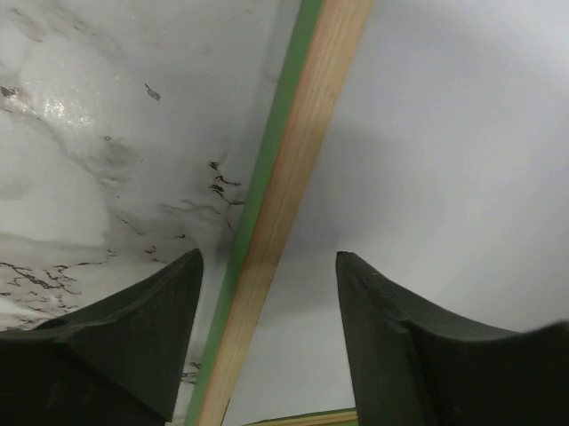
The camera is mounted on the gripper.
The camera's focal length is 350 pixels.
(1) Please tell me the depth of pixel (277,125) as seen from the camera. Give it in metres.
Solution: 0.128
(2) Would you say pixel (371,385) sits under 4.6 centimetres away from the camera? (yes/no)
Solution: No
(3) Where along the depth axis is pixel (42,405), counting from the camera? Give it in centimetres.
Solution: 5.6
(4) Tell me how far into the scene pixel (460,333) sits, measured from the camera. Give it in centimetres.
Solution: 6.4
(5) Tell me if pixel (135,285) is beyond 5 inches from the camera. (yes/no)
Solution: No
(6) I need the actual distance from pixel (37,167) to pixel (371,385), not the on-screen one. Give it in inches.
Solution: 5.0
